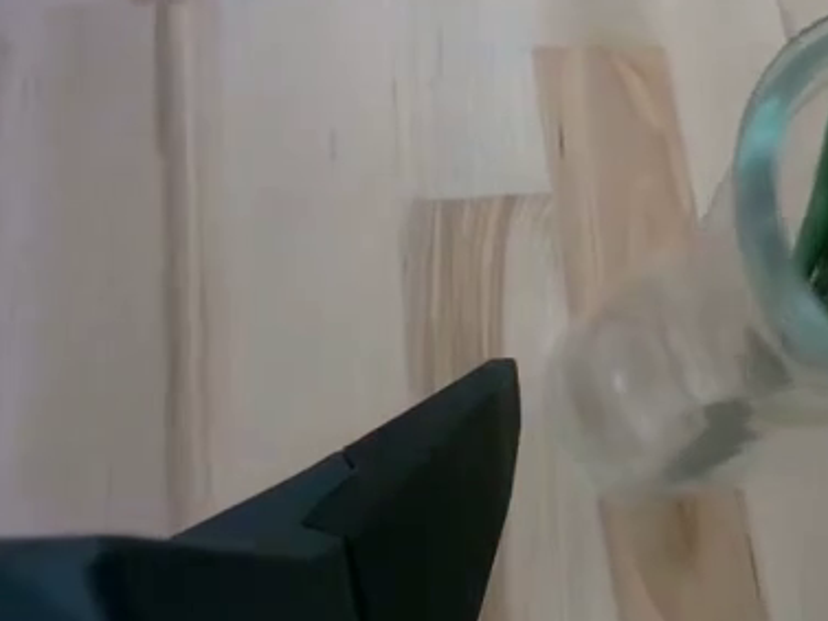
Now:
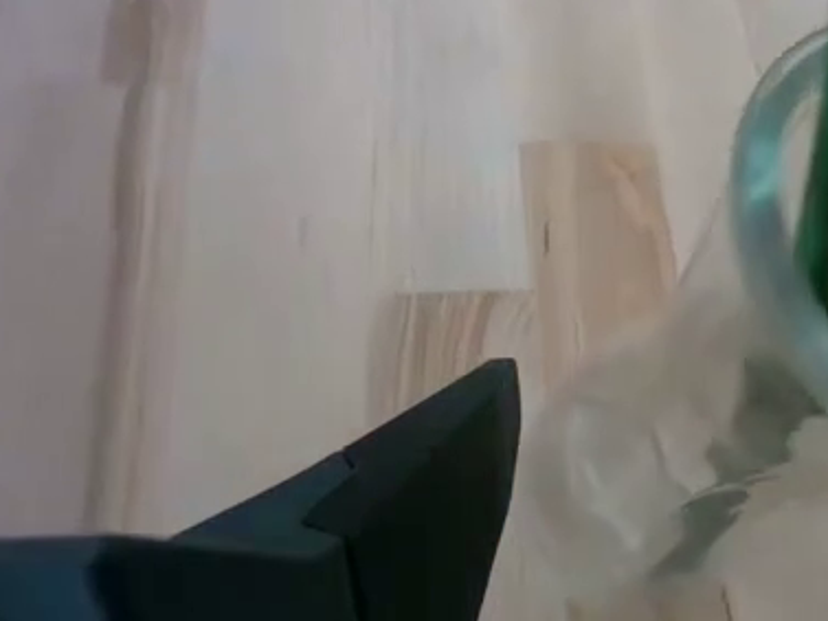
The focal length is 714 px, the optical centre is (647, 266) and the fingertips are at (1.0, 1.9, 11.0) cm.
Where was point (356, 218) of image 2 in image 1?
[381, 127]
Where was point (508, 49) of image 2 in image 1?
out of view
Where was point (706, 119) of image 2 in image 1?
[718, 20]
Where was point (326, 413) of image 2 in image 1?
[366, 315]
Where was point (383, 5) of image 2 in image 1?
out of view
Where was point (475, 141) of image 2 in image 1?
[489, 47]
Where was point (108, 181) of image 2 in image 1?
[149, 105]
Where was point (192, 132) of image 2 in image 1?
[220, 52]
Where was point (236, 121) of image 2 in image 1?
[260, 39]
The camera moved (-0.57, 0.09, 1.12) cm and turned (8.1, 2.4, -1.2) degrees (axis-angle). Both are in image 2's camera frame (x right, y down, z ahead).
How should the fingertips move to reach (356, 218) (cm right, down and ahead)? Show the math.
In image 1: (381, 127)
Lens distortion: small
Without the rotation = (381, 127) rotated by (-8.1, -2.4, 1.2) degrees = (353, 222)
Shift in y = 222 - 218 = 4 px, too small to triangulate
Estimated depth ≈ 21.3 cm
Right of the camera = (x - centre x) * depth / focal length = (356 - 647) * 21.3 / 714 = -8.7 cm
Down from the camera = (y - centre y) * depth / focal length = (218 - 266) * 21.3 / 714 = -1.4 cm
Offset = (right, down, depth) - fingertips = (-8.7, -1.4, 21.3) - (1.0, 1.9, 11.0) = (-9.7, -3.3, 10.3) cm
Is that point where the fingertips would close? no
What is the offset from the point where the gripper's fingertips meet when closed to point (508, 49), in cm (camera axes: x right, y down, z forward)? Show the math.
In image 1: out of view, so can't triangulate
Estimated depth ≈ 26.1 cm
Right of the camera = (x - centre x) * depth / focal length = (508 - 647) * 26.1 / 714 = -5.1 cm
Down from the camera = (y - centre y) * depth / focal length = (49 - 266) * 26.1 / 714 = -7.9 cm
Offset = (right, down, depth) - fingertips = (-5.1, -7.9, 26.1) - (1.0, 1.9, 11.0) = (-6.1, -9.8, 15.1) cm
Is that point where the fingertips would close? no
